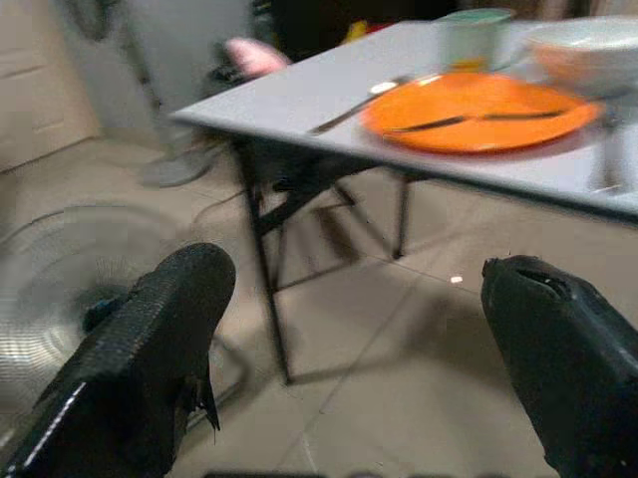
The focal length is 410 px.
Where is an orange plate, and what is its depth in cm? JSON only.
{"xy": [478, 111], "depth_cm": 45.7}
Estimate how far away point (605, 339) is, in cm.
6.3
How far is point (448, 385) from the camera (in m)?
0.935
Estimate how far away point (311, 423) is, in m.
0.911
